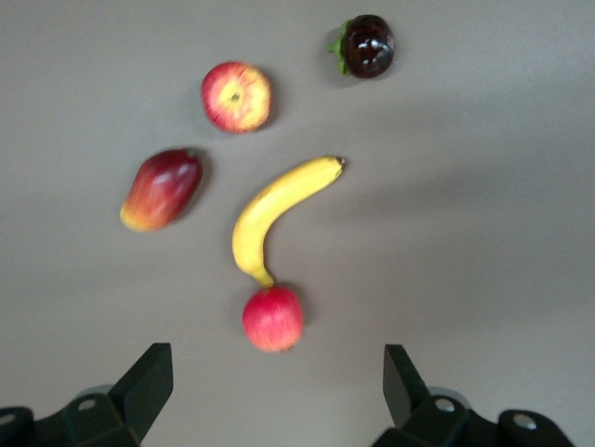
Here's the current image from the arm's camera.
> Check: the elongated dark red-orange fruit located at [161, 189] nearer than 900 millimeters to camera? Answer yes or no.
Yes.
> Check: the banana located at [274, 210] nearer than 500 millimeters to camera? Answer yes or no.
Yes.
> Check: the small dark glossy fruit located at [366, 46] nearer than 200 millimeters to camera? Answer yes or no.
No.
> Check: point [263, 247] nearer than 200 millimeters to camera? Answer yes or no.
No.
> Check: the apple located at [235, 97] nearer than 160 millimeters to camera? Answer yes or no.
No.
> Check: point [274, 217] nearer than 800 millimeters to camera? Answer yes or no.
Yes.
